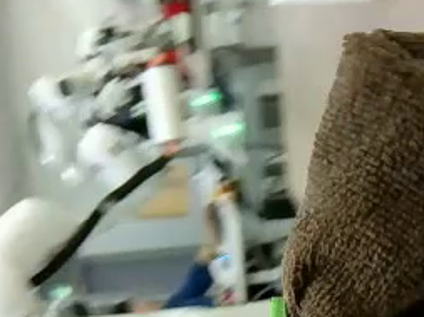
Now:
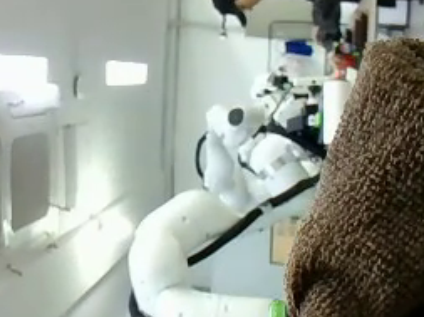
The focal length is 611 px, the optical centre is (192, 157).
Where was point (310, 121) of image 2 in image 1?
[139, 105]
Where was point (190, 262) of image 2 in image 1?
[36, 284]
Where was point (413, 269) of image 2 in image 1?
on the gripper
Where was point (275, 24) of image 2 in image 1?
out of view
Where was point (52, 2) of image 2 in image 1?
out of view
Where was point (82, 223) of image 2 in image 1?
out of view
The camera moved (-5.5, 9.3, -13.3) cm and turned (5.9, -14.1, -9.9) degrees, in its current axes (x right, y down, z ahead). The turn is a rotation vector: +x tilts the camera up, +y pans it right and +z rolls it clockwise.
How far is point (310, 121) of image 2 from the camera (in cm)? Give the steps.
In image 1: (139, 105)
Lens distortion: small
Corrected for the turn = (139, 105) rotated by (-5.9, 14.1, 9.9) degrees = (294, 173)
Shift in y = 173 - 121 = 52 px
Pixels from centre = 173 - 157 = 16 px
Depth = (focal length × move down - pixels from centre × move ahead) / shift = (611 × 9.3 - 16 × (-13.3)) / 52 = (5682.3 - (-212.8)) / 52 = 5895.1 / 52 = 113.4 cm
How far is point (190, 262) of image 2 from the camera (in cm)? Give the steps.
In image 1: (36, 284)
Lens distortion: too large to triangulate
Estimated depth ≈ 115.2 cm
